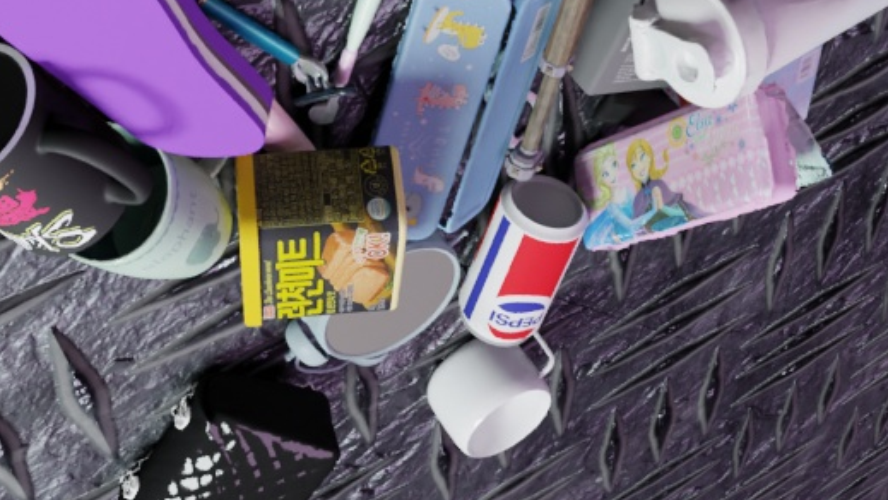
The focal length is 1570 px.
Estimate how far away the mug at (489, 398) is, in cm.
135.2
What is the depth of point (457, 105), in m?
1.094
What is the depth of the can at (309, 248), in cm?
100.5
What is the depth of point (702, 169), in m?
1.112
